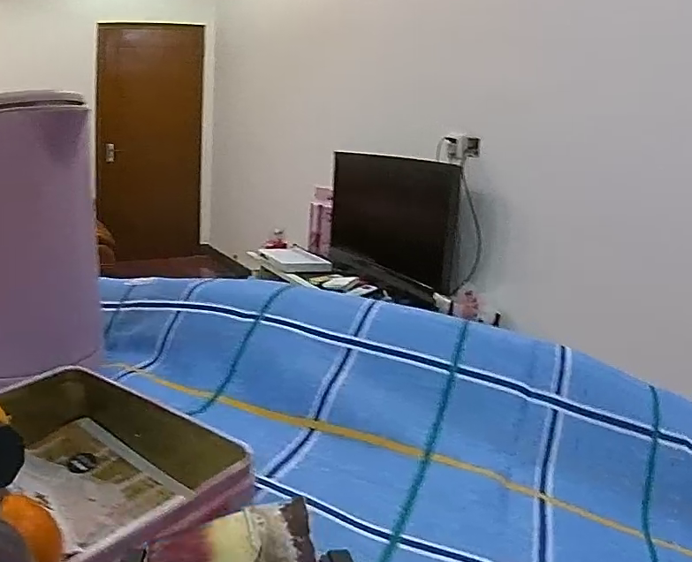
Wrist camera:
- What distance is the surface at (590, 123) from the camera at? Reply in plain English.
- The distance from the camera to the surface at (590, 123) is 1.44m.
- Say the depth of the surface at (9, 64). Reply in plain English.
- In camera coordinates, the surface at (9, 64) has a depth of 3.47m.
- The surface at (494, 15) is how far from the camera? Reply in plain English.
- The surface at (494, 15) has a depth from the camera of 1.72m.
